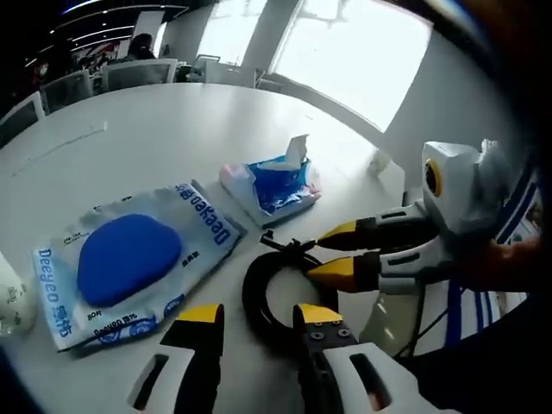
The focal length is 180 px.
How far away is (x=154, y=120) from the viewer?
13.10 inches

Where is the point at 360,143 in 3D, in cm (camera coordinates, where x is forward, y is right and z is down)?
(68.0, 40.5, -33.5)

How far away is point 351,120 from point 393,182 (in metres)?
1.651

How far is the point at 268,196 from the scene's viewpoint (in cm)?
22.4

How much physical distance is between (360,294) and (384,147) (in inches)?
77.49

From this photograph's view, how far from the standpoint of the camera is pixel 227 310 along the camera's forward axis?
14.9 centimetres

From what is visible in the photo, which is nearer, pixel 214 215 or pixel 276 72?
pixel 214 215

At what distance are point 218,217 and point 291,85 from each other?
8.538ft

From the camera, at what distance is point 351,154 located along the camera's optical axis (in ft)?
1.684

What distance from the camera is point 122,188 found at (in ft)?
0.625

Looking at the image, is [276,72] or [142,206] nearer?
[142,206]

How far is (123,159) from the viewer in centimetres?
22.4

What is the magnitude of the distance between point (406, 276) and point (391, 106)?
2113 mm

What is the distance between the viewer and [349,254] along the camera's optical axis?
23.5cm

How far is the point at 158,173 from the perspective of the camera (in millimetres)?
225

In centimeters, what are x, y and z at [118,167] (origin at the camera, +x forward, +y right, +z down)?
(21.1, -23.9, -8.3)

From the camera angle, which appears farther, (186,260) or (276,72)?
(276,72)
